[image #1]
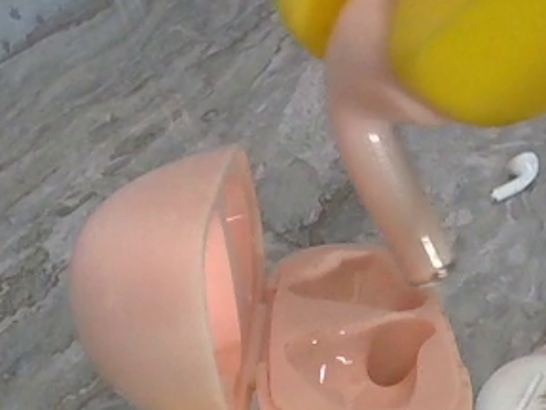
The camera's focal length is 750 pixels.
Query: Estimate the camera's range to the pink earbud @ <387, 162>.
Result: Its depth is about 7.4 cm.
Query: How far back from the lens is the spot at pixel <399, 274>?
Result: 8.2 cm or so.
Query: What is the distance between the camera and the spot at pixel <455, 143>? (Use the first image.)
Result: About 39.8 cm.
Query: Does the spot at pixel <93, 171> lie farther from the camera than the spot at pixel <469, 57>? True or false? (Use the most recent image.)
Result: true
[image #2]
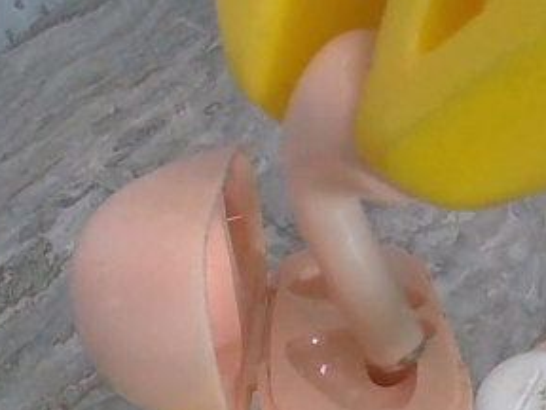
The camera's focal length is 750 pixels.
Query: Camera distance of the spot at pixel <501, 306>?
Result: The depth is 30.1 cm.
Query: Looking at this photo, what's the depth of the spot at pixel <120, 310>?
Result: 6.5 cm, roughly.
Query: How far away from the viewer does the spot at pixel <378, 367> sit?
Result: That's 7.0 cm.
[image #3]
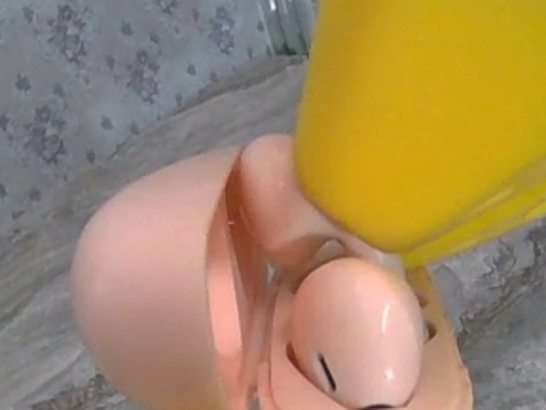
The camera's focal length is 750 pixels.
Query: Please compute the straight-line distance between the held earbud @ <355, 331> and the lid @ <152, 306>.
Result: ~1.8 cm
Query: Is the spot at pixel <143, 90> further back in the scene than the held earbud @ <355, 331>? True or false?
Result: true
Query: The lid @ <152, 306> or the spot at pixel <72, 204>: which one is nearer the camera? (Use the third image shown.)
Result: The closer one is the lid @ <152, 306>.
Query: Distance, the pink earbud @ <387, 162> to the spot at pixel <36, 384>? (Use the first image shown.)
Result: Roughly 30.9 cm.
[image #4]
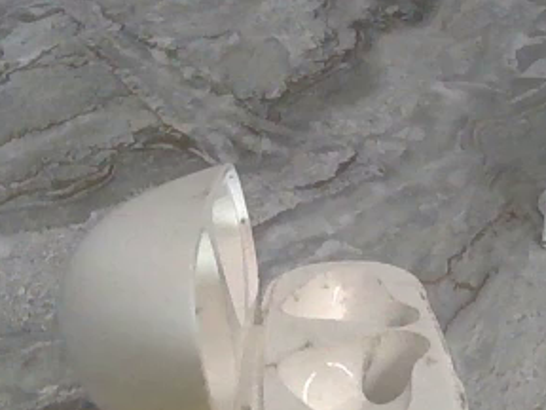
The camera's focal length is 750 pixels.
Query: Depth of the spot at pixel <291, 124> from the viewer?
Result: It's 37.7 cm away.
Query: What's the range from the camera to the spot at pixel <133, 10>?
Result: Estimated at 45.7 cm.
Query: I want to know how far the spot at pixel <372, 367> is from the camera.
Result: Around 7.6 cm.
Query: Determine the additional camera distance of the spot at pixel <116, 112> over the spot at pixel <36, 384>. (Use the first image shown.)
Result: Depth difference is 19.4 cm.
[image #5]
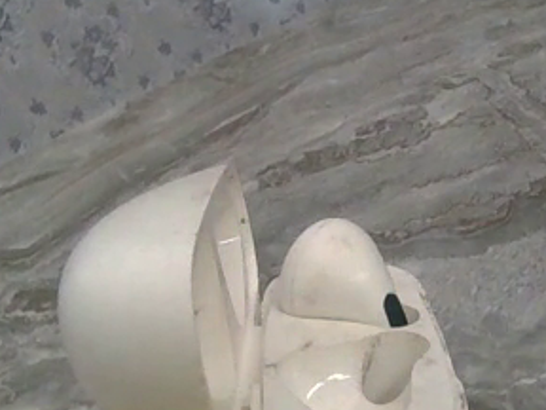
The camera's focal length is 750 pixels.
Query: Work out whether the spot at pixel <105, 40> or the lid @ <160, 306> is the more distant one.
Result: The spot at pixel <105, 40>, by depth.
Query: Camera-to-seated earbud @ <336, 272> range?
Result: 8.5 cm, roughly.
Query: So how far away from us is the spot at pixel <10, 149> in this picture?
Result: The spot at pixel <10, 149> sits about 59.8 cm away.
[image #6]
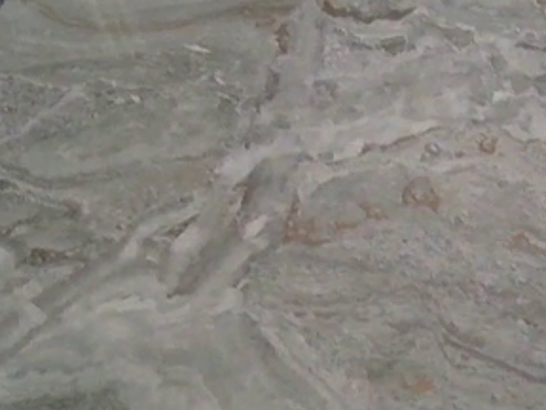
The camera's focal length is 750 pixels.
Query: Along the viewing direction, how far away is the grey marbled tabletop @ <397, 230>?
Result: Looks like 26.0 cm.
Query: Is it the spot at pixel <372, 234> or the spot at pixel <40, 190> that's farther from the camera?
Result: I'd go with the spot at pixel <40, 190>.
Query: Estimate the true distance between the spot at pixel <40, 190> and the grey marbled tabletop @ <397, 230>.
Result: Close to 14.7 cm.
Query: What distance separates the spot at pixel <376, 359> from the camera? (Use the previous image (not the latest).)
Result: 7.4 cm.
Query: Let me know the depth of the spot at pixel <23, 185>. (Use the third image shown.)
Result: Somewhere near 62.4 cm.
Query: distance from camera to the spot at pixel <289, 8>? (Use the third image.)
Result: About 81.9 cm from the camera.
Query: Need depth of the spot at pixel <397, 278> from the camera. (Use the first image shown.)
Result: It's about 8.3 cm away.
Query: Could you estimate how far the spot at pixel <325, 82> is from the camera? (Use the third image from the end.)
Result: Around 40.4 cm.
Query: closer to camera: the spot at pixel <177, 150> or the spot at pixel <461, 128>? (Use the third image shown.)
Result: The spot at pixel <461, 128> is nearer.
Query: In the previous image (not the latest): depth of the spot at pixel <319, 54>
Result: 59.5 cm from the camera.
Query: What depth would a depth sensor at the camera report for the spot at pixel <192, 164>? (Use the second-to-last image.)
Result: 50.0 cm or so.
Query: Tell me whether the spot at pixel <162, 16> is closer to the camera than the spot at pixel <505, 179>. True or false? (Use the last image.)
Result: false
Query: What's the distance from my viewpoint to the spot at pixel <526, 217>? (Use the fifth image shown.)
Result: Looks like 36.9 cm.
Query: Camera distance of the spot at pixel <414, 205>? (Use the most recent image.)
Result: The camera is 26.5 cm from the spot at pixel <414, 205>.
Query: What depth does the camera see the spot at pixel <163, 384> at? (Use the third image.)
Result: Roughly 7.0 cm from the viewpoint.
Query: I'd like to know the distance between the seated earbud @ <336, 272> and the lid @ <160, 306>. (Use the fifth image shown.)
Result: approx 2.6 cm
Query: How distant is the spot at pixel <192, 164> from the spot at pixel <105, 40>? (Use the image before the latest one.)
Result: Somewhere around 17.2 cm.
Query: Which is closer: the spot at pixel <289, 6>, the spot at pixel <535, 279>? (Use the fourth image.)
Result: The spot at pixel <535, 279> is nearer.
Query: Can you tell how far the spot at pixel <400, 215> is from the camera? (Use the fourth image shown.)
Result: 32.8 cm or so.
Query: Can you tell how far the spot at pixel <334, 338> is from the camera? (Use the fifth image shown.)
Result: It's roughly 8.0 cm from the lens.
